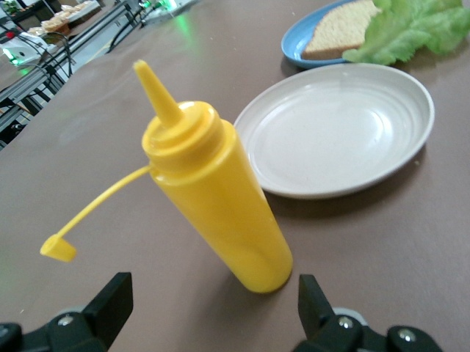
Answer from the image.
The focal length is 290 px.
If the yellow mustard bottle at pixel (200,165) drifted to the left in the image, would it gain clearance from the lettuce? -> yes
Suppose a lens blur is added that grows stronger with distance from the camera. Which of the yellow mustard bottle at pixel (200,165) or the lettuce would be more blurred? -> the lettuce
If you covered the half of the photo that doesn't show the lettuce, which half would stay visible, right or left? -> right
In a Cartesian frame with y pointing up over the image, would subtracting the y of the yellow mustard bottle at pixel (200,165) from the y of the lettuce give a negative or positive number? -> positive
With pixel rows counted downward from the top edge, which has the larger row number, the yellow mustard bottle at pixel (200,165) or the lettuce? -> the yellow mustard bottle
